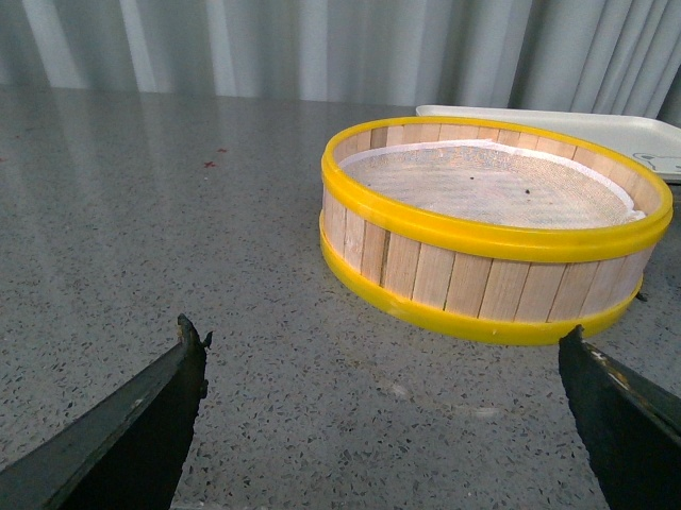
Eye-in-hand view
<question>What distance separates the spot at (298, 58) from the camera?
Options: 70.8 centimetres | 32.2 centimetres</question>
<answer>70.8 centimetres</answer>
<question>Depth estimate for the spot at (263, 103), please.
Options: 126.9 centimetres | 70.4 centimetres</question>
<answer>70.4 centimetres</answer>
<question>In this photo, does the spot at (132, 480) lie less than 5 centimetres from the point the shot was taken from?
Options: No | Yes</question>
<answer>No</answer>
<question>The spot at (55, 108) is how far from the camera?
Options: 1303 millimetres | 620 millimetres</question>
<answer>620 millimetres</answer>
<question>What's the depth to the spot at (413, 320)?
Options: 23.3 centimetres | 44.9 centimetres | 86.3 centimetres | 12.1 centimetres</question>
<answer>23.3 centimetres</answer>
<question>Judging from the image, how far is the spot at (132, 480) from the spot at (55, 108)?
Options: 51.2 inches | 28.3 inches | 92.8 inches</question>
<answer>28.3 inches</answer>
